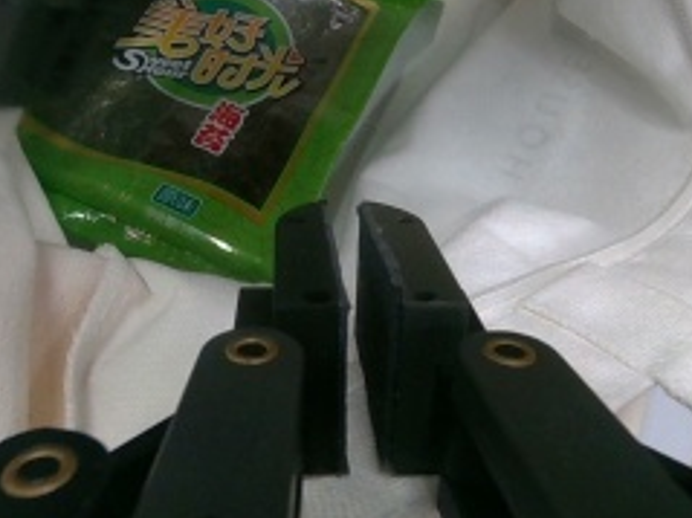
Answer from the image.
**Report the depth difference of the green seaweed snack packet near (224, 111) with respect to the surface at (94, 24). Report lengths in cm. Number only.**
5.9

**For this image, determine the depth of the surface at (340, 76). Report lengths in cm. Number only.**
20.6

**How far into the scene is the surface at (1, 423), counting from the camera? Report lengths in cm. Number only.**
9.8

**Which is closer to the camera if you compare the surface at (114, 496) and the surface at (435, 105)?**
surface at (114, 496)

